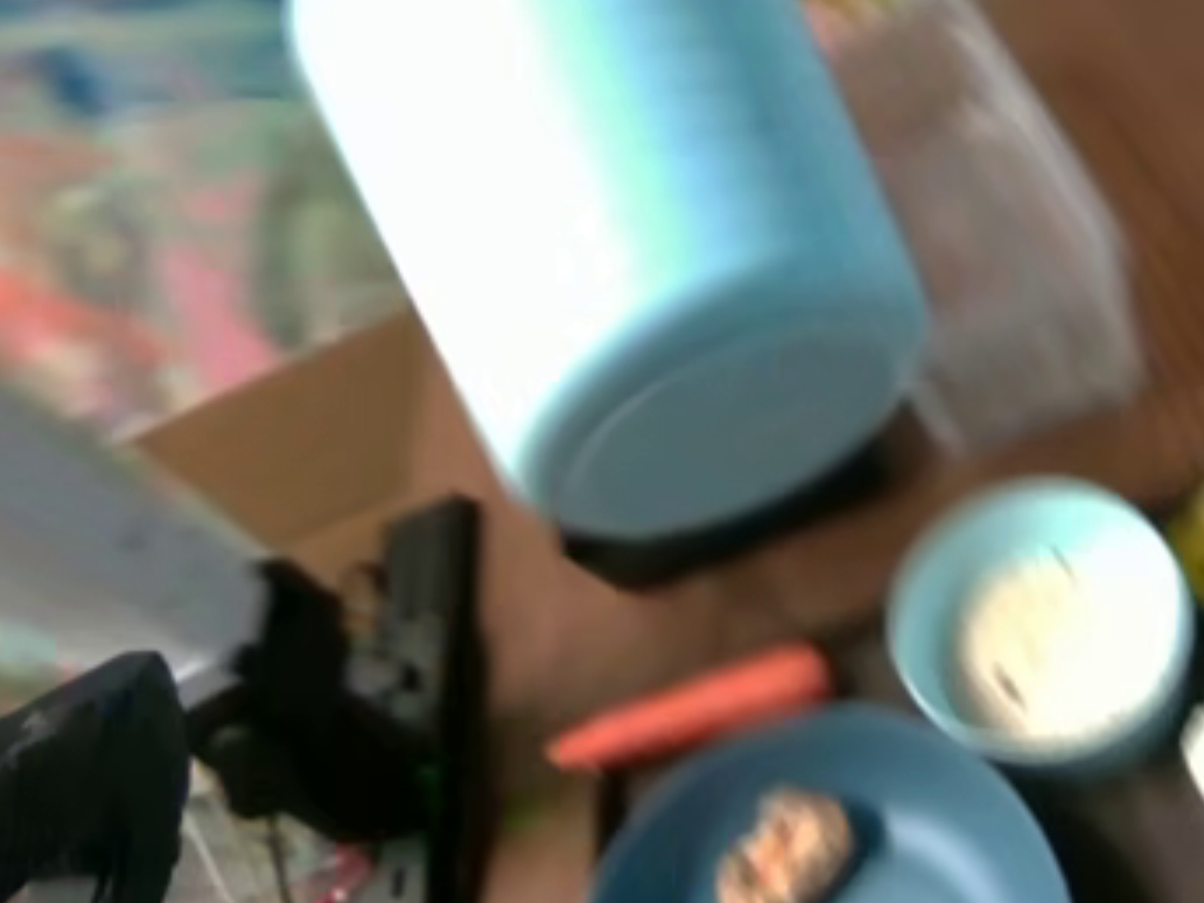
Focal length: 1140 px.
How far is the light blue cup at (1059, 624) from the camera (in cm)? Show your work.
True size ≈ 12.3 cm
Edge pixels: (887, 624), (1191, 624)
Apparent size = 1191 - 887 = 304 px
Distance = focal length × true size / apparent size = 1140 × 12.3 / 304 = 46.1 cm
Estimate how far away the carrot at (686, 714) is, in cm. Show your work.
True size ≈ 13.8 cm
Edge pixels: (554, 763), (824, 664)
Apparent size = √((824 - 554)² + (763 - 664)²) = 288 px
Distance = focal length × true size / apparent size = 1140 × 13.8 / 288 = 54.6 cm
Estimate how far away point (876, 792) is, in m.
0.463
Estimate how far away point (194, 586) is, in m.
0.473
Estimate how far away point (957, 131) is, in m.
0.793
